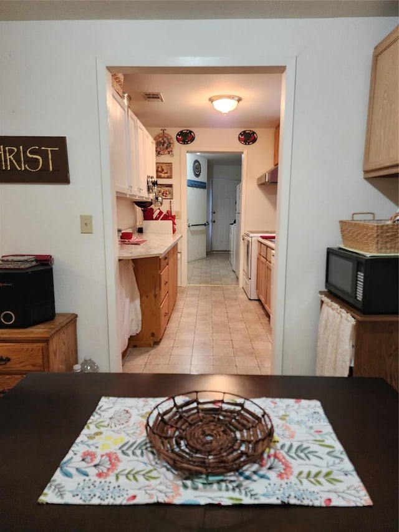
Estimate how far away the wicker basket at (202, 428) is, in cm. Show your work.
Edges: (145, 433), (274, 433)
True size ≈ 28.4 cm
Size in the image = 274 - 145 = 129 px
Focal length ≈ 340 px
Distance = focal length · true size / size in the image = 340 · 28.4 / 129 = 74.9 cm
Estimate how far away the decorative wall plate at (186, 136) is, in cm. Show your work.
Edges: (175, 137), (195, 137)
True size ≈ 28.3 cm
Size in the image = 195 - 175 = 20 px
Distance = focal length · true size / size in the image = 340 · 28.3 / 20 = 481.1 cm
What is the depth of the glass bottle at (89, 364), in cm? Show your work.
Edges: (80, 366), (99, 366)
True size ≈ 11.2 cm
Size in the image = 99 - 80 = 19 px
Distance = focal length · true size / size in the image = 340 · 11.2 / 19 = 200.4 cm
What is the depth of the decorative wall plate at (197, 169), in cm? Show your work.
Edges: (196, 159), (196, 177)
True size ≈ 41.1 cm
Size in the image = 177 - 159 = 18 px
Distance = focal length · true size / size in the image = 340 · 41.1 / 18 = 776.3 cm
